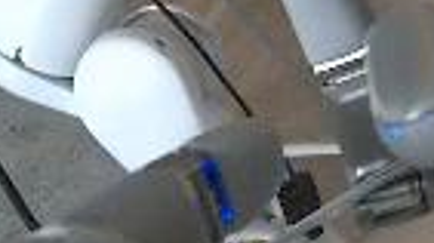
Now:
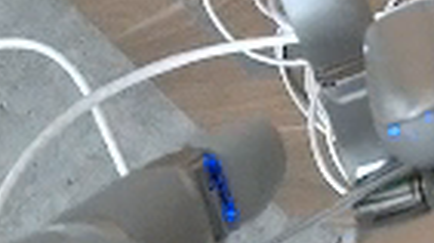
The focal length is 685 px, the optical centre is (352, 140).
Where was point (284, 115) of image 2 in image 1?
hidden
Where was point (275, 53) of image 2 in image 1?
hidden
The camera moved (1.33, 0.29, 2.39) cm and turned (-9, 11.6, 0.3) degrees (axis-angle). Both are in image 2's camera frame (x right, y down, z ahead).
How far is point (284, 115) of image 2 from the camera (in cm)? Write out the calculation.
Same point in image 1: hidden, so can't triangulate
Depth by eye ≈ 73.8 cm
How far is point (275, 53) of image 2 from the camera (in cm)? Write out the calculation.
Same point in image 1: hidden, so can't triangulate
Depth by eye ≈ 63.8 cm
